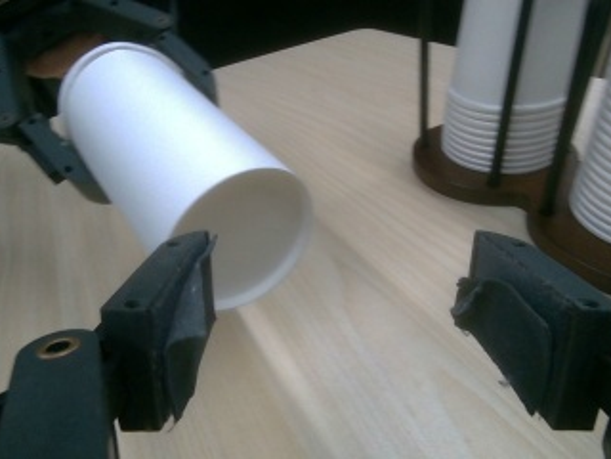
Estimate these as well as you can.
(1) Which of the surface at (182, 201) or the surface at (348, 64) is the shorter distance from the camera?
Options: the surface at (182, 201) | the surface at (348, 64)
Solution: the surface at (182, 201)
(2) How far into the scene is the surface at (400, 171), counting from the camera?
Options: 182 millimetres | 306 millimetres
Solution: 306 millimetres
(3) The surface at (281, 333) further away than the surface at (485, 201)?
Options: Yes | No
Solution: No
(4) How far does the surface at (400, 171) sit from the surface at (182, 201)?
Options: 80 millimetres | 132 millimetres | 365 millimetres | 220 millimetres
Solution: 220 millimetres
